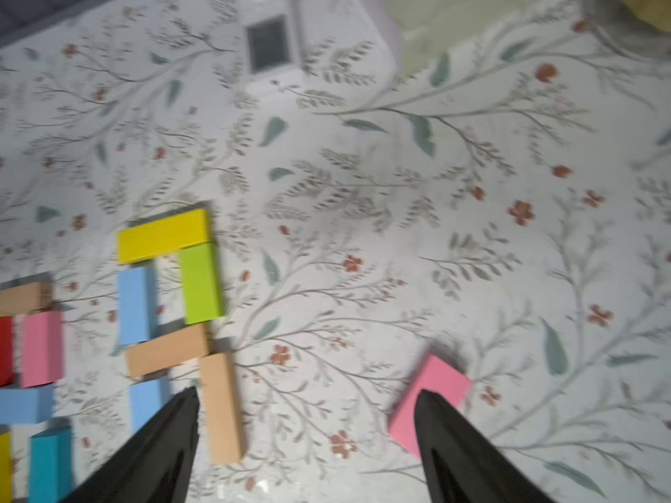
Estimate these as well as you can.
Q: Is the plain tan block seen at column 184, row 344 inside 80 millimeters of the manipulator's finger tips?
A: no
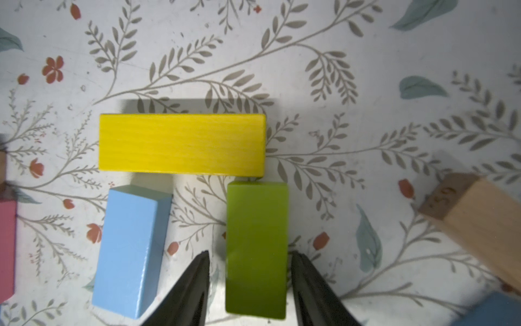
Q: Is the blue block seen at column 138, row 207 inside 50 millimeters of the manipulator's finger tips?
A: no
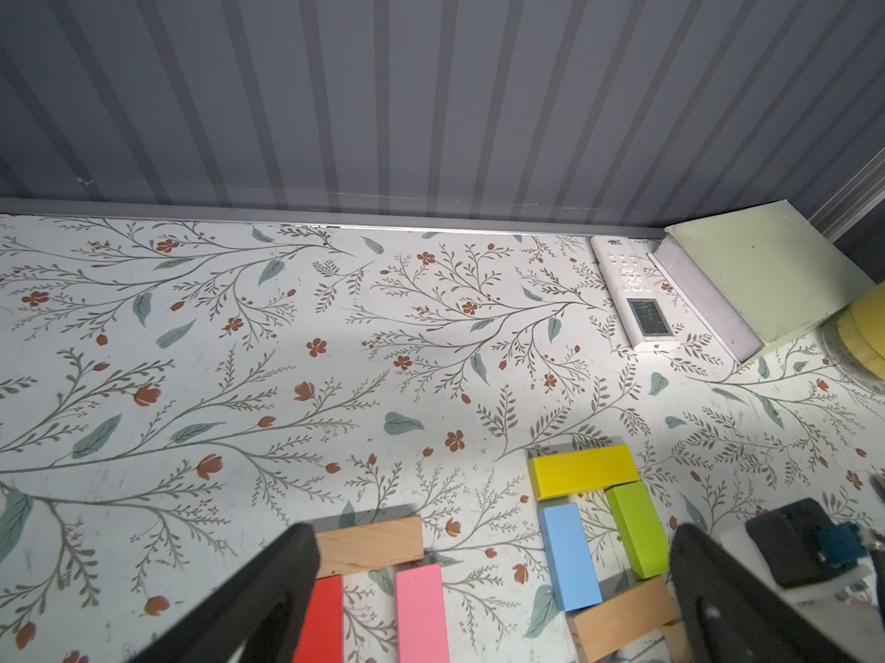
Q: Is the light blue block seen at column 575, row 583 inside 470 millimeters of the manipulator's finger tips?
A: yes
